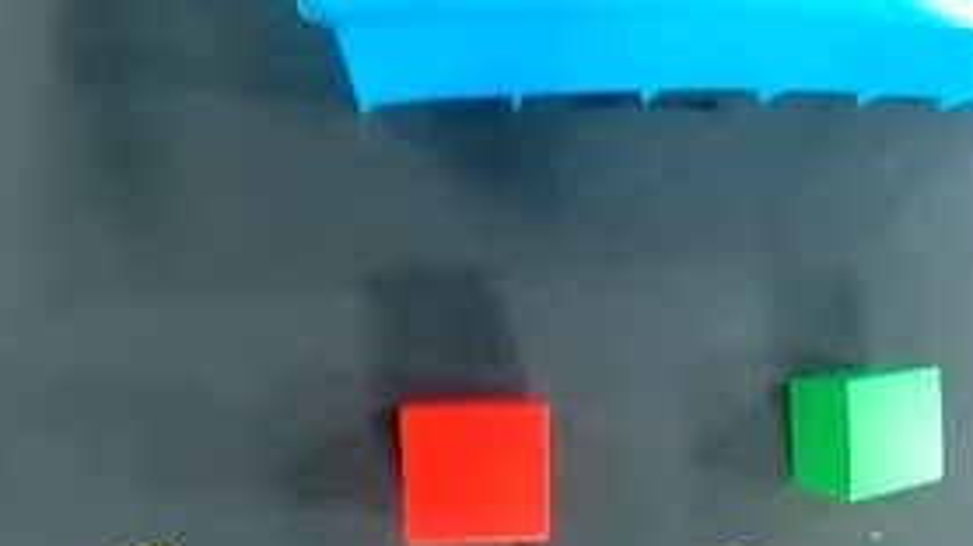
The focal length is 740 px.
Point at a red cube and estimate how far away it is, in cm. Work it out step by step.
Position in the image: (477, 470)
Edge pixels: (397, 472), (551, 472)
Span in the image = 551 − 397 = 154 px
Actual span ≈ 3.1 cm
Depth = focal length × actual span ÷ span in the image = 740 × 3.1 ÷ 154 = 14.9 cm
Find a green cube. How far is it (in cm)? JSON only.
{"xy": [862, 432], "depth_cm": 14.7}
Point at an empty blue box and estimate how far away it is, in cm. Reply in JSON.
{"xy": [691, 15], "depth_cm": 12.1}
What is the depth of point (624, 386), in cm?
17.5
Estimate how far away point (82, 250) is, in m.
0.173
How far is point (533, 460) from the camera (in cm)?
14.6
